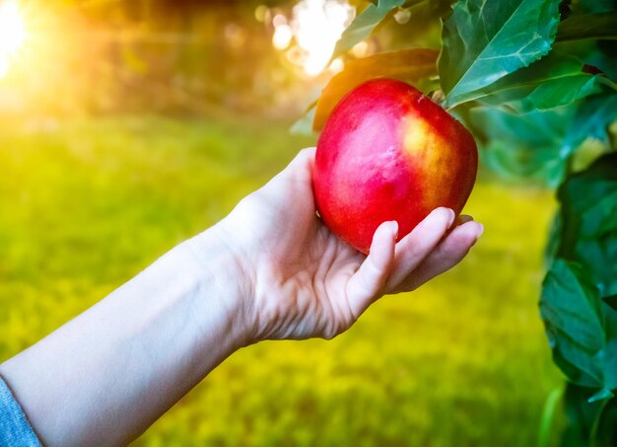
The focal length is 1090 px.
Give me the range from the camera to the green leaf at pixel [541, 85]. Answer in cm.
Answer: 49.9 cm
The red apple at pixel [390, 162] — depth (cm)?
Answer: 53.4 cm
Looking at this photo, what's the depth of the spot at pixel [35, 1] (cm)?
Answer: 60.0 cm
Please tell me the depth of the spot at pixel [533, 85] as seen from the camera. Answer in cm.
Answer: 50.1 cm
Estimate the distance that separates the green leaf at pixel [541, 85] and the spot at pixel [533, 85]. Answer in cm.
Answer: 0.4 cm
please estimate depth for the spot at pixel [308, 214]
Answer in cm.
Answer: 61.3 cm
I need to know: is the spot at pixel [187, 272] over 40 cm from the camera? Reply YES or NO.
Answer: YES
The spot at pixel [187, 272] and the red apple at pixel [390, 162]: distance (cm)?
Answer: 13.3 cm
